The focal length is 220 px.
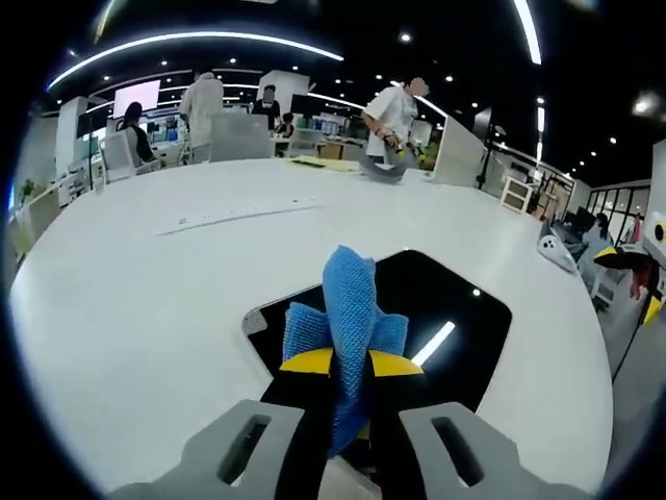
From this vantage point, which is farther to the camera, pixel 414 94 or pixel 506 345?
pixel 414 94

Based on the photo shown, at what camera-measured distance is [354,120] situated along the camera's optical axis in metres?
5.106

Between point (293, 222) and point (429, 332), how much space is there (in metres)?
0.230

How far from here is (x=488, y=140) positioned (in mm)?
1416

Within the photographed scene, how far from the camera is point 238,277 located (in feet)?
0.603

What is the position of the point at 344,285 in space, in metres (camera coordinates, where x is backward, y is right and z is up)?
(-0.125, 0.000, -0.017)

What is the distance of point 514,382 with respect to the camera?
118 millimetres

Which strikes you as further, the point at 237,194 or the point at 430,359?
the point at 237,194

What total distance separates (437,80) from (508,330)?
5.333 metres

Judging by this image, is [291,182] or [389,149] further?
[389,149]

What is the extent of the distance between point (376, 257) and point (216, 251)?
0.181m

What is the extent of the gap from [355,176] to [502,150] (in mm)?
6023

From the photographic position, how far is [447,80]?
124.99 inches

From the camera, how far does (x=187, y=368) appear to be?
9.8cm

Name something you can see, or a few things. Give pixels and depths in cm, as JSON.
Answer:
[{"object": "cleaning cloth", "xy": [349, 331], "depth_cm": 10.4}, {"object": "long white strip", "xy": [237, 216], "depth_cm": 29.3}]

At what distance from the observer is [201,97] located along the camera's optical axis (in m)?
1.192

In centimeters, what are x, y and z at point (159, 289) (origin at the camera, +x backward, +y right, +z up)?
(-14.4, -16.6, -3.0)

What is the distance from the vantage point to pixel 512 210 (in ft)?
3.387
